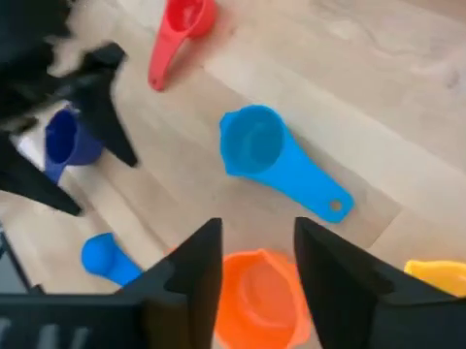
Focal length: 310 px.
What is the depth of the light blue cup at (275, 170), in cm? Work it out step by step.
Physical span ≈ 12.3 cm
Endpoints: (226, 114), (315, 214)
Apparent span = √((315 − 226)² + (214 − 114)²) = 134 px
Distance from the camera = focal length × physical span / apparent span = 310 × 12.3 / 134 = 28.5 cm
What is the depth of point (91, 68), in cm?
25.8
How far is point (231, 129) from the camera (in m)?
0.298
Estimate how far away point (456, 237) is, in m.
0.229
